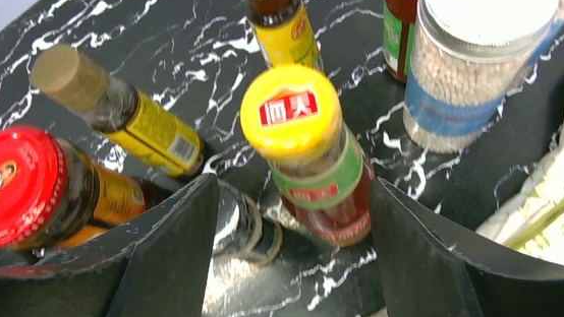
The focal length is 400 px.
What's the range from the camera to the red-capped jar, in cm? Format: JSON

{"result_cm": 20.0}

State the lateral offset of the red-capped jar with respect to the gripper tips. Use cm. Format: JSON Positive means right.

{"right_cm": -12.8}

